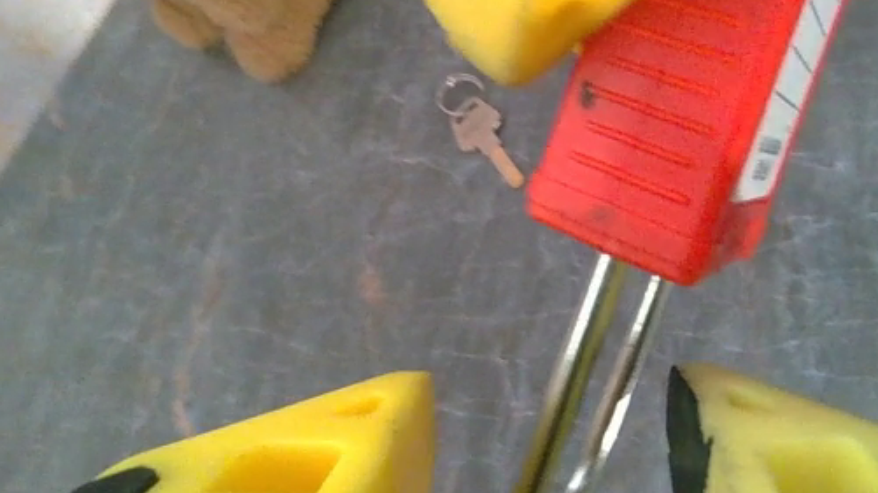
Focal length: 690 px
In the wrist camera view, aligning the jaws with the red lock at x=689, y=93 takes a move of 1 cm right and 5 cm up.
Depth-wise, along the approach, the key at x=474, y=123 lies in front of the fingers by 22 cm.
The red lock at x=689, y=93 sits 7 cm from the camera.
